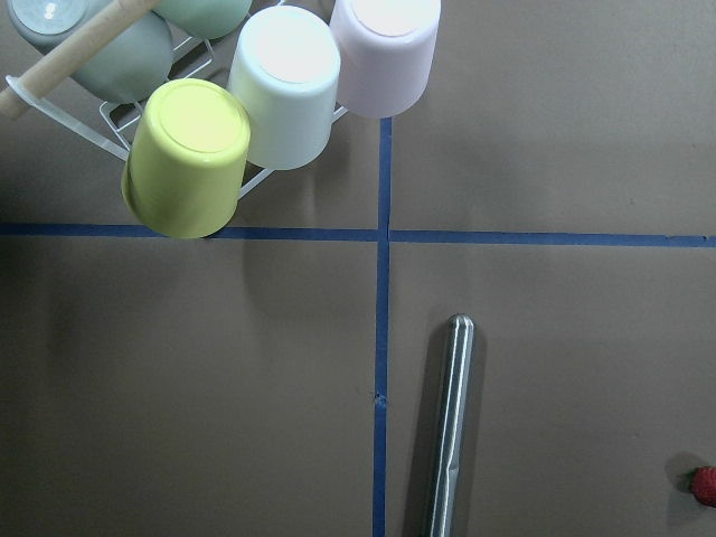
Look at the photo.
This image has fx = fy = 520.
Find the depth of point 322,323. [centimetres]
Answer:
42.7 centimetres
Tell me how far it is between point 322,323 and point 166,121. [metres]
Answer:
0.208 metres
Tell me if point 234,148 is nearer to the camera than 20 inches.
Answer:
yes
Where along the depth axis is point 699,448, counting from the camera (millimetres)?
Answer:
417 millimetres
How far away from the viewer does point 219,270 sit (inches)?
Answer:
17.0 inches
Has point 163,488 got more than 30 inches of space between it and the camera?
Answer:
no
